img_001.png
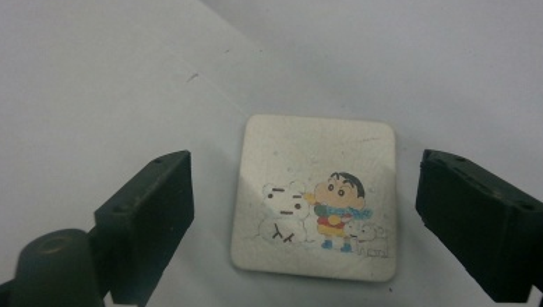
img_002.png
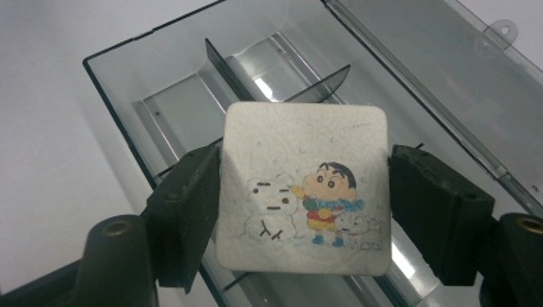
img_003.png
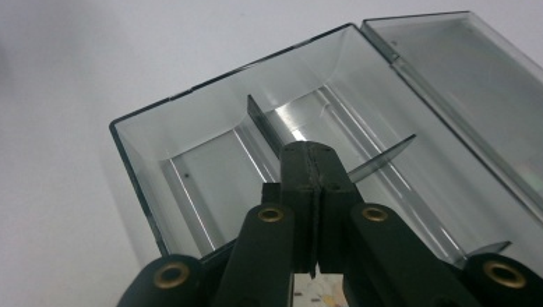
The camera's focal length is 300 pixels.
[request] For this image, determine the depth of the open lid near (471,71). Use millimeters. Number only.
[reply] 194
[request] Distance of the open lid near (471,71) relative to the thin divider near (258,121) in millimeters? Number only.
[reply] 147
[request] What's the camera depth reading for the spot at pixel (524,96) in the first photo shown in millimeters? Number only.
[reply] 120
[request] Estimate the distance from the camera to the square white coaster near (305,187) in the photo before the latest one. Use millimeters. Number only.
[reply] 95
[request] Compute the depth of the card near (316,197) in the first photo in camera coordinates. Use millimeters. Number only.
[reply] 114
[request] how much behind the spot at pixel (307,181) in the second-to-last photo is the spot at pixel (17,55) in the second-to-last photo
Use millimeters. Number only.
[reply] 100
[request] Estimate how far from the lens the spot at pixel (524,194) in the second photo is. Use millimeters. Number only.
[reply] 125
